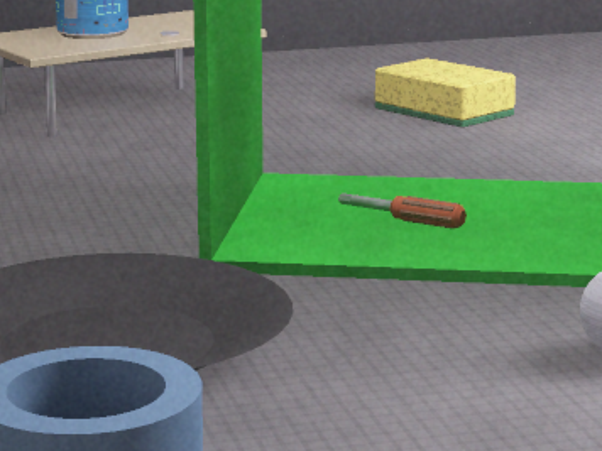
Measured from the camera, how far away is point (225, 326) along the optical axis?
100.7 cm

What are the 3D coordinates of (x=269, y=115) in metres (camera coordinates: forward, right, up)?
(1.566, -0.029, 0.101)

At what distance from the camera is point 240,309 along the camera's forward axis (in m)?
1.019

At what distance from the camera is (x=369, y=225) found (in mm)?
1200

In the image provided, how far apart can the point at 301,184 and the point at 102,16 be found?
1.086 feet

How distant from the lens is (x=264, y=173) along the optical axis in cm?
137.0

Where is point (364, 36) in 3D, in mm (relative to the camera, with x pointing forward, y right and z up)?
(1889, 70, 210)

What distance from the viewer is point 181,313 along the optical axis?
1.038 meters

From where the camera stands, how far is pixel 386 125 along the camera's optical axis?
1.525 m

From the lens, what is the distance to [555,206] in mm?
1243

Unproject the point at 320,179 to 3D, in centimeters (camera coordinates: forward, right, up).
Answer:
(131.7, 1.5, 3.5)

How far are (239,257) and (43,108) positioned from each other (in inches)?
20.79

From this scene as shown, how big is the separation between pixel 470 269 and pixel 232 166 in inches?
7.63

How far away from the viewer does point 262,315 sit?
3.277 ft

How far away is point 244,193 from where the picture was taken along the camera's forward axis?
4.101ft
